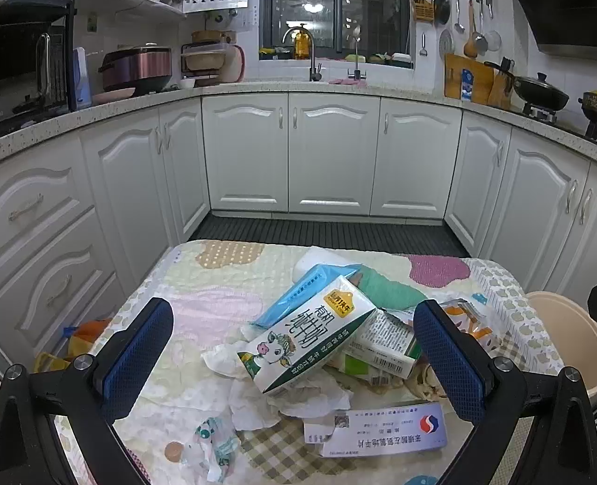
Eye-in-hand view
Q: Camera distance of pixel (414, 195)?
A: 150.8 centimeters
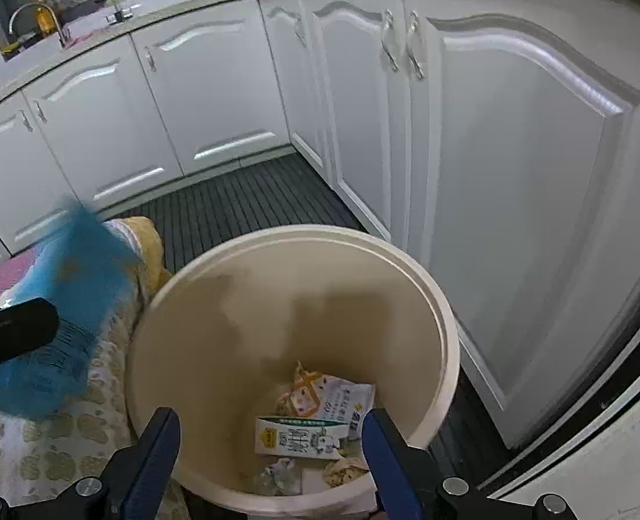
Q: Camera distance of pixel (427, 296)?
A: 28.8 centimeters
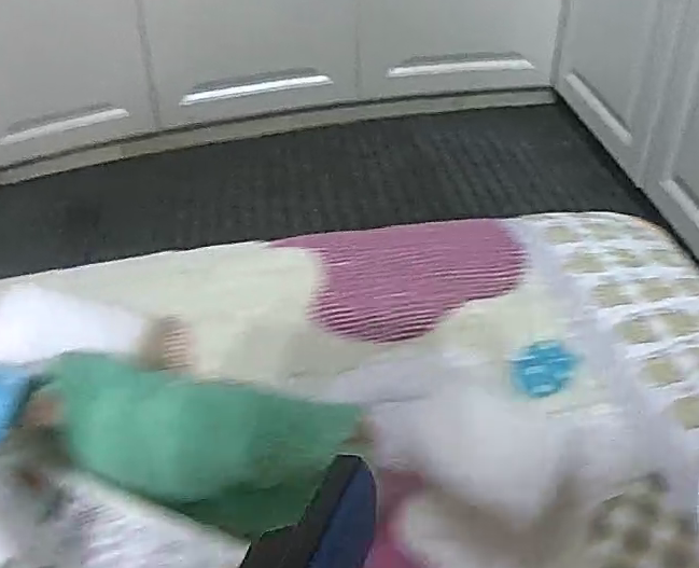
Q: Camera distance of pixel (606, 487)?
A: 23.2 centimeters
